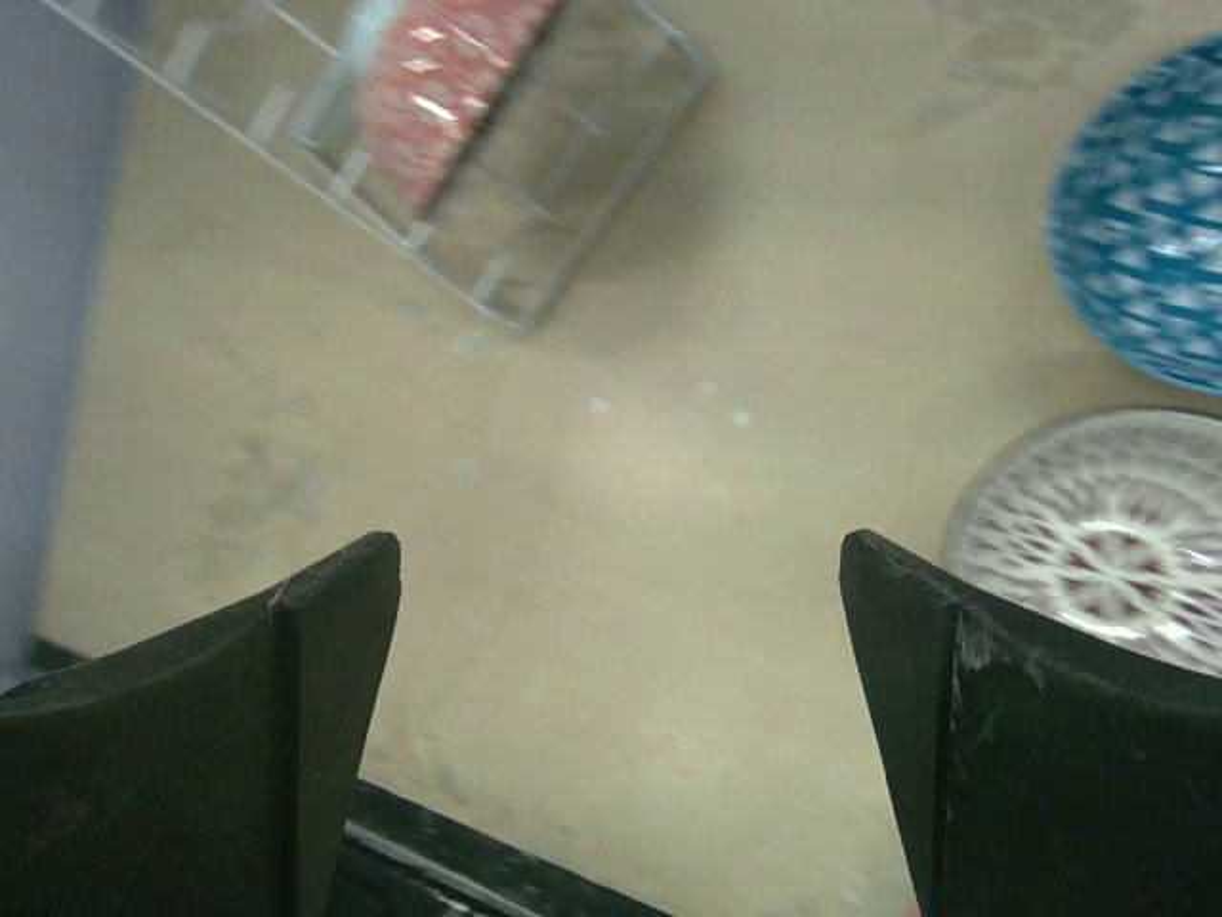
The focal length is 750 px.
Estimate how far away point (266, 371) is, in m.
0.46
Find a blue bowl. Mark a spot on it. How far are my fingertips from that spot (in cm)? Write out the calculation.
Where the fingertips would meet: pixel (617, 548), depth ≈ 15.0 cm
Blue bowl: pixel (1135, 211), depth ≈ 26.1 cm
Forward = object depth - fingertip depth = 26.1 - 15.0 = 11.1 cm
Right of the fingertips ≈ 18.2 cm
Down from the fingertips ≈ -10.7 cm
Total distance = √(forward² + right² + down²) = √(11.1² + 18.2² + (-10.7)²) = 23.9 cm
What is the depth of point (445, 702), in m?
0.40
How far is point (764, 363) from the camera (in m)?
0.34
